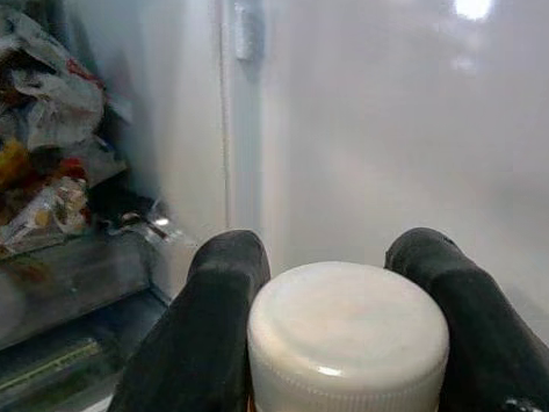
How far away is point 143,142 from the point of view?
1.583 feet

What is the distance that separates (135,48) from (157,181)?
128mm

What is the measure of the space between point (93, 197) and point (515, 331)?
1.583 ft

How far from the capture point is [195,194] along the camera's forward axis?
44.3 cm

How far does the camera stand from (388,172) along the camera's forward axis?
242 mm

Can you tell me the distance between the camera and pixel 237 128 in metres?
0.347

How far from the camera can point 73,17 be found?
1.701 ft

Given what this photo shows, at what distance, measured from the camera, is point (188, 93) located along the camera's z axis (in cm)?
40.2

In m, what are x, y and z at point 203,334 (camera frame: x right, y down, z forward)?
(-0.009, 0.017, 0.062)

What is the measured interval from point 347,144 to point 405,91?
52 mm

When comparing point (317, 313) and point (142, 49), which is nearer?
point (317, 313)

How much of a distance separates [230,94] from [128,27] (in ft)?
0.540

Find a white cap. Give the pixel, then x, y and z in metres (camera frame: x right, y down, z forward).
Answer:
[346,351], at (0.009, 0.019, 0.059)

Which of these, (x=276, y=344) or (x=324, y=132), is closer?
(x=276, y=344)

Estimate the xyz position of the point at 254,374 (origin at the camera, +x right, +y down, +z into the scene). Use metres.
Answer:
(-0.003, 0.023, 0.063)

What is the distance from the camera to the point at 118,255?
1.727 feet

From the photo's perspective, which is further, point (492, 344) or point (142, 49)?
point (142, 49)

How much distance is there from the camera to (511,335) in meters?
0.060
